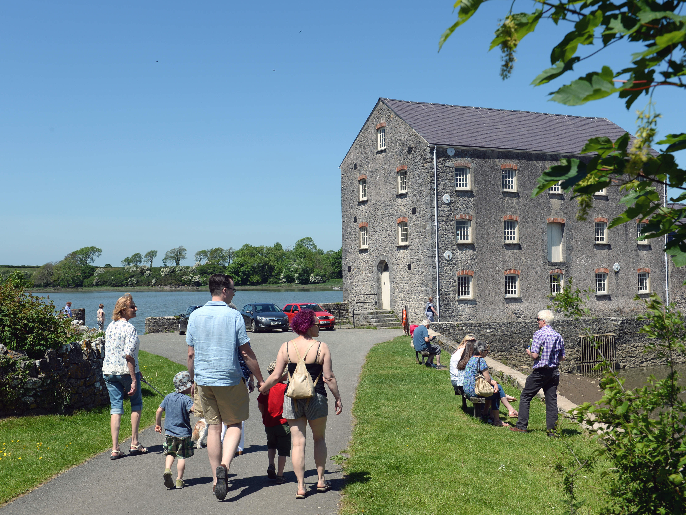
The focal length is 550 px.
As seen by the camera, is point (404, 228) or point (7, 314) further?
point (404, 228)

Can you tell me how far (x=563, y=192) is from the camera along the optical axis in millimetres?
1955

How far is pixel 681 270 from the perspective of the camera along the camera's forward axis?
1359 inches

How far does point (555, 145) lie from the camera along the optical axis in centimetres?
3244

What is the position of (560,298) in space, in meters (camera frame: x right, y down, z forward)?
(1.82, 0.34, 4.57)

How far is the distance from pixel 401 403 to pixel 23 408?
6744mm

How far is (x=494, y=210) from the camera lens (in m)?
30.4

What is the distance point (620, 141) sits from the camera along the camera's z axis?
7.25 feet

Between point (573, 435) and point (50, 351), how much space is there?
9.05m

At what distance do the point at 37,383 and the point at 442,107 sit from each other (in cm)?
2909

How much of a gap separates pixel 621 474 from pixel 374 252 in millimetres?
30125

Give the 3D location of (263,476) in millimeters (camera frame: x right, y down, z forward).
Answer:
(-960, 2647, 6699)

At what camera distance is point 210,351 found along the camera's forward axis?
5901mm

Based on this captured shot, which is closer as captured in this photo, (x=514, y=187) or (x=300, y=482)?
(x=300, y=482)

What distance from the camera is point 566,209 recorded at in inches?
1251

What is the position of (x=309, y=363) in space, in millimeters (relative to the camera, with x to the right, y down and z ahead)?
(-356, 1127, 5857)

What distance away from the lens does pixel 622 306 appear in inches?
1265

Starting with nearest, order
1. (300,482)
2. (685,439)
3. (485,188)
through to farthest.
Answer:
1. (685,439)
2. (300,482)
3. (485,188)

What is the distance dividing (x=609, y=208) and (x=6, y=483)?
33.3 m

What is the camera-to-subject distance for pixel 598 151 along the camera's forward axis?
2.29 meters

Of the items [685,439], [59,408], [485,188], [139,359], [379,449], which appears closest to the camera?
[685,439]

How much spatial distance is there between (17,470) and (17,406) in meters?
2.77

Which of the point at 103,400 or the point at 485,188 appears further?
the point at 485,188
